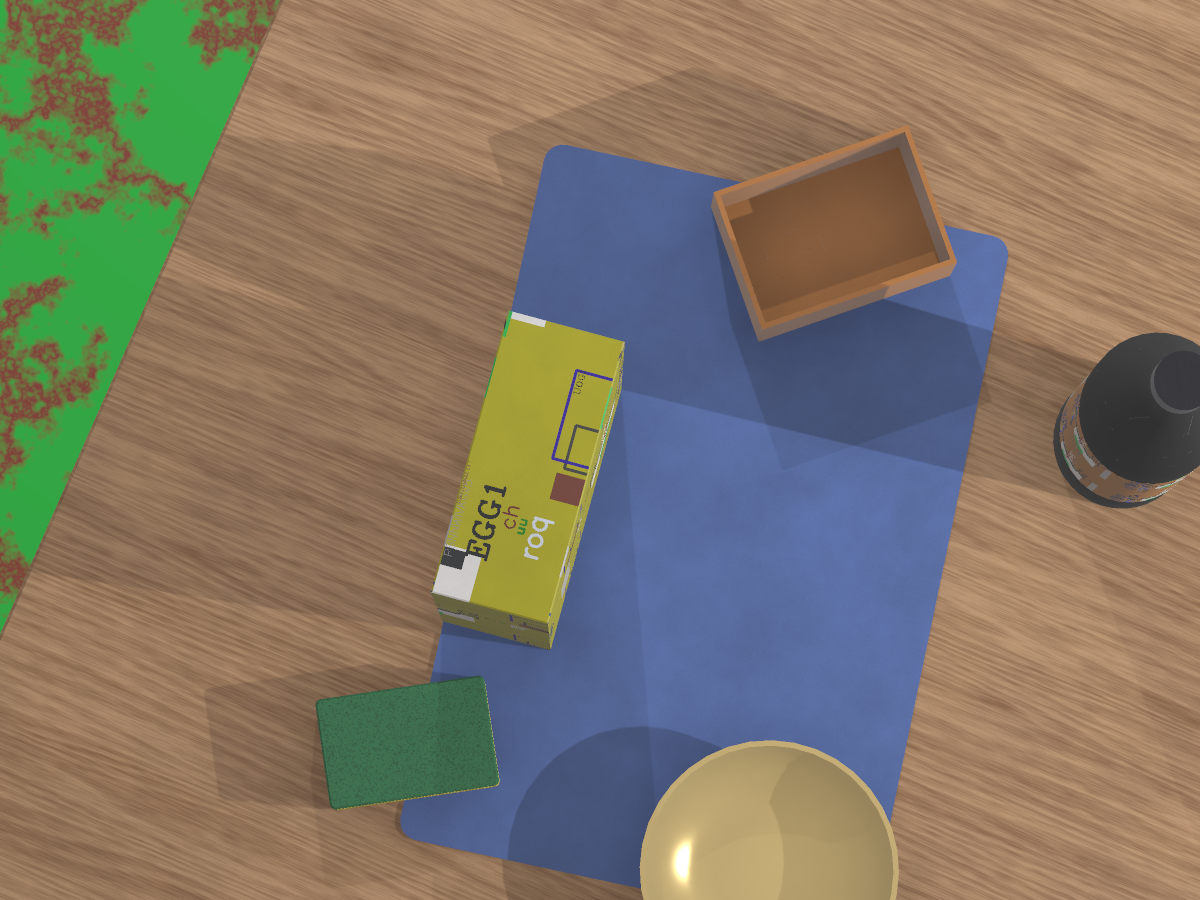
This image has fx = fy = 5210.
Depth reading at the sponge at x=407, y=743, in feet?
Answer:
9.4
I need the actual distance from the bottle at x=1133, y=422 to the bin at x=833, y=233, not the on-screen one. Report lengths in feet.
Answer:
1.0
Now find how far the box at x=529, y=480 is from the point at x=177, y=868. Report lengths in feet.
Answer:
1.2
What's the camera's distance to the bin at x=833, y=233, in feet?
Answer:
9.5
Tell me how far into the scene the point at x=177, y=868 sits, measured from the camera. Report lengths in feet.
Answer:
9.4
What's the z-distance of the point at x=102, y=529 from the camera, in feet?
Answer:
9.5
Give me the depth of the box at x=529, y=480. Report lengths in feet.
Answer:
8.7
